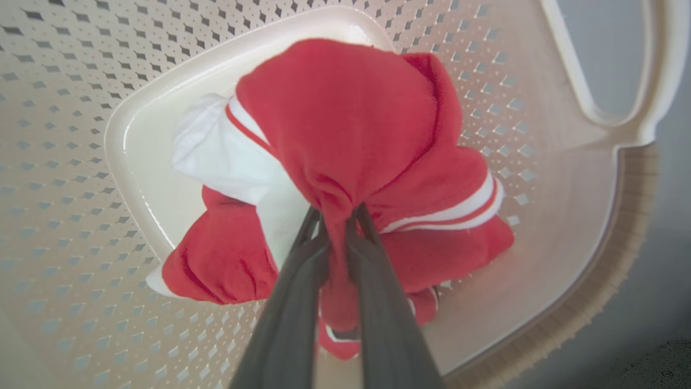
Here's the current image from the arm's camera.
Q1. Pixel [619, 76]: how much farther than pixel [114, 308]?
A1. approximately 0.072 m

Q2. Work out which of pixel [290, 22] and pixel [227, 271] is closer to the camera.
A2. pixel [227, 271]

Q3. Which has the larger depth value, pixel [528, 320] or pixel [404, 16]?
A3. pixel [404, 16]

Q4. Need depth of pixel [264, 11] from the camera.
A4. approximately 0.183 m

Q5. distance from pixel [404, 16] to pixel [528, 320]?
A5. approximately 0.201 m

